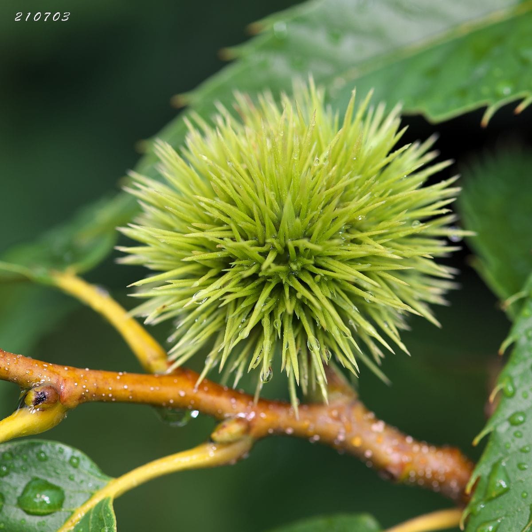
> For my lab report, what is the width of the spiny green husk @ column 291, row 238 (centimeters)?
Around 4 centimeters across.
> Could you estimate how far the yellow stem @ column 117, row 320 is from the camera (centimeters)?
I'd say 12 centimeters.
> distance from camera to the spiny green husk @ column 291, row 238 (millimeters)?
It's about 106 millimeters away.
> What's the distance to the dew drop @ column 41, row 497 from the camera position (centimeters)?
Estimated at 11 centimeters.
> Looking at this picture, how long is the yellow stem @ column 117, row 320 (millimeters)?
Estimated 19 millimeters.
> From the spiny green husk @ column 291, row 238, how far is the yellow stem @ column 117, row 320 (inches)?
Roughly 1 inch.
